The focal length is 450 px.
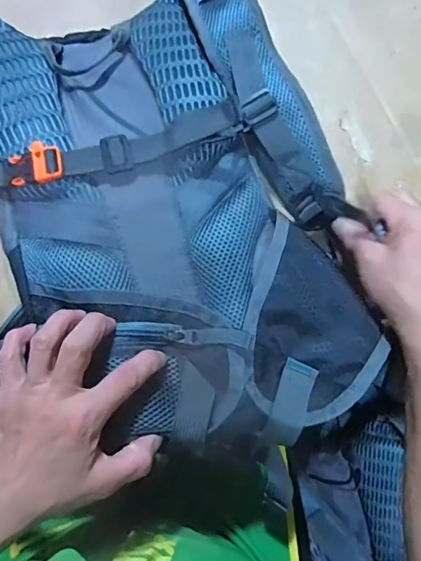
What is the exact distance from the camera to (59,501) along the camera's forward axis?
0.903 ft

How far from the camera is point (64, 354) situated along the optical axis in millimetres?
287

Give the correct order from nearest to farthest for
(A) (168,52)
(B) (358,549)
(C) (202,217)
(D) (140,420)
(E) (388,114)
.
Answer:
(D) (140,420) → (C) (202,217) → (A) (168,52) → (E) (388,114) → (B) (358,549)

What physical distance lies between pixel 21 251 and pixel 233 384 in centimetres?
19.5

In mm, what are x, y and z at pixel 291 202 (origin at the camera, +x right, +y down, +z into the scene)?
(71, -68, 387)

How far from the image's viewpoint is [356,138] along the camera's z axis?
1.429ft

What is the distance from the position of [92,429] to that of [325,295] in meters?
0.195

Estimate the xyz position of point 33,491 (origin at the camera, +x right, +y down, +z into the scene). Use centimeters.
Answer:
(-10.8, 12.8, 27.3)

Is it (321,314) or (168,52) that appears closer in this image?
(321,314)

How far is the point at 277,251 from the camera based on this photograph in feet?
1.134

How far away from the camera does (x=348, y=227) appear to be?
0.358 meters

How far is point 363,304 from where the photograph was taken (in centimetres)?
34.8

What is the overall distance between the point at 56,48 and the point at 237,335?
0.325 meters

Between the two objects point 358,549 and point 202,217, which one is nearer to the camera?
point 202,217

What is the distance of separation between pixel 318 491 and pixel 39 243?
0.574 m

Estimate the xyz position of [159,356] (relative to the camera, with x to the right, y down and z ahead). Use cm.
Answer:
(-3.6, 5.5, 31.9)

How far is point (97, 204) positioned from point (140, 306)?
98mm

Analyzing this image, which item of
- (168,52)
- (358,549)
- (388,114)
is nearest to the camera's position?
(168,52)

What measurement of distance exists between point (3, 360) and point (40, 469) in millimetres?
78

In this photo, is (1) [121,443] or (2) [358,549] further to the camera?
(2) [358,549]

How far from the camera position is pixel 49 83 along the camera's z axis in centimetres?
40.5

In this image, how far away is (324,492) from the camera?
2.256 ft

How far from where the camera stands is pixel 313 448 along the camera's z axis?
692 mm
